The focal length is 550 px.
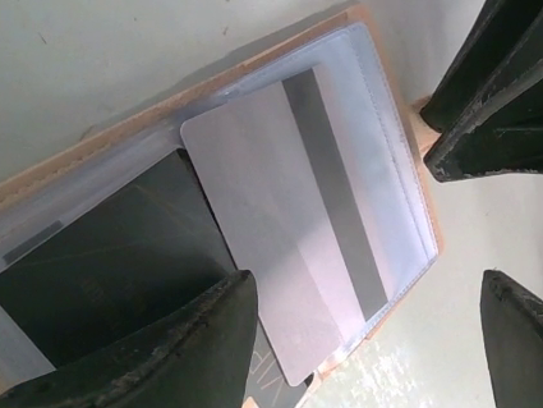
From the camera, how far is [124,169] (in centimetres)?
13.3

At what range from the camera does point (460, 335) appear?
0.237m

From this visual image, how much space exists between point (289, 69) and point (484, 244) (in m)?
0.138

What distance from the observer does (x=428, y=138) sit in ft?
0.685

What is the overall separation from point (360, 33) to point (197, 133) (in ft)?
0.232

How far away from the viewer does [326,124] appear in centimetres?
17.1

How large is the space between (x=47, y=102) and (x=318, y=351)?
0.101 m

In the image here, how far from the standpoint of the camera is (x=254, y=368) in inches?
6.12

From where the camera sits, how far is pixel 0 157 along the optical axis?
129 mm

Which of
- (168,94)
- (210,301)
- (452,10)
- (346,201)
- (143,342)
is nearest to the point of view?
(143,342)

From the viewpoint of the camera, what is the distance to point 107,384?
0.260 ft

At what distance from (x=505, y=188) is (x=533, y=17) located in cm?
11.5

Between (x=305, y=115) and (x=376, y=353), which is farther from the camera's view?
(x=376, y=353)

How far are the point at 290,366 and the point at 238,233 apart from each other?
0.045 meters

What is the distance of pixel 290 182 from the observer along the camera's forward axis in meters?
0.163

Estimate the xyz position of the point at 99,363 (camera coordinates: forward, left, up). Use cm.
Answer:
(9.1, 2.6, -2.5)

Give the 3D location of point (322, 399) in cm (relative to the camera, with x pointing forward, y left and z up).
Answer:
(18.8, -1.8, -6.8)

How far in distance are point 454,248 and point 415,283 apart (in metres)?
0.037

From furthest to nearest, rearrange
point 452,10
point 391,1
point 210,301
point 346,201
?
point 452,10 > point 391,1 > point 346,201 > point 210,301

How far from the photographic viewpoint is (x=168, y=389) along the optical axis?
89 mm

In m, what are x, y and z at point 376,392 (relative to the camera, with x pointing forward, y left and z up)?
(0.205, -0.040, -0.072)

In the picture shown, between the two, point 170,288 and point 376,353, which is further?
point 376,353

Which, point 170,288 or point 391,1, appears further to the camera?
point 391,1
